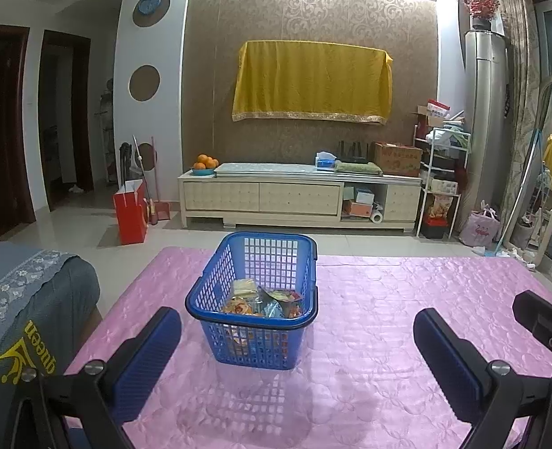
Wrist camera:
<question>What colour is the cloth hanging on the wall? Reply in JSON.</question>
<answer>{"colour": "yellow"}</answer>
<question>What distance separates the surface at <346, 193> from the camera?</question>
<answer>roughly 6.2 feet</answer>
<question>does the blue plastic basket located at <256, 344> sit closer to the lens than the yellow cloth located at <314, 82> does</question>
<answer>yes</answer>
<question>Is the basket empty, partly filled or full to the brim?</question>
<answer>Partly filled</answer>
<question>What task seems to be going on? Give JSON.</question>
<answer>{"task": "handling packaged items in a basket on a table"}</answer>
